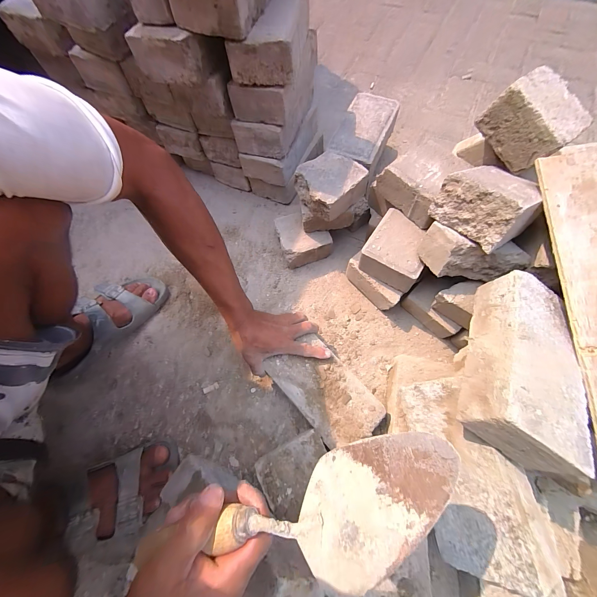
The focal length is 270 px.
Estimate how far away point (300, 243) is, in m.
0.566
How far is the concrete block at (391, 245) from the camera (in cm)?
49.6
